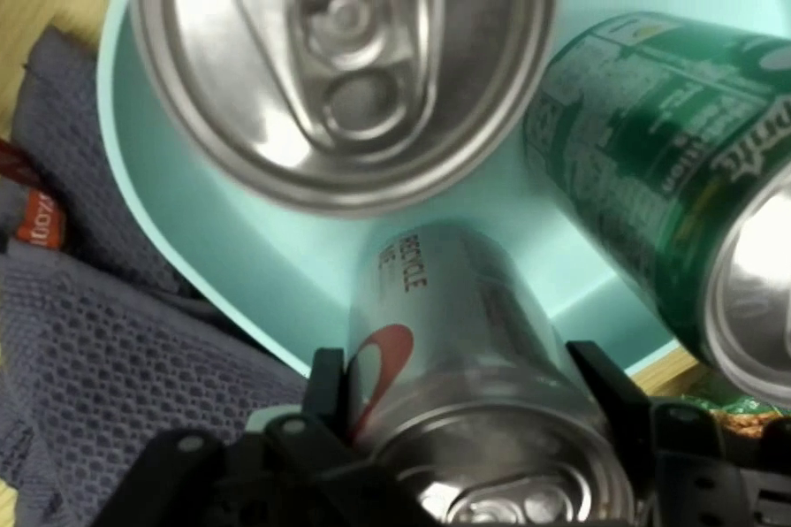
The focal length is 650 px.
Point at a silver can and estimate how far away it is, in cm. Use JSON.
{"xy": [347, 100], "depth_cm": 8.9}
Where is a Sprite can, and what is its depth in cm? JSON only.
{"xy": [712, 129], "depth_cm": 10.6}
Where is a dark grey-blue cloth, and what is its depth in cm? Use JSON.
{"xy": [127, 365], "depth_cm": 20.3}
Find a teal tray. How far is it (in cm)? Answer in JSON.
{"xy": [269, 257], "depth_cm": 21.3}
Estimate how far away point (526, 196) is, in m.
0.206
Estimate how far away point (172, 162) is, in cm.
19.0
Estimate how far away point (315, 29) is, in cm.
8.4
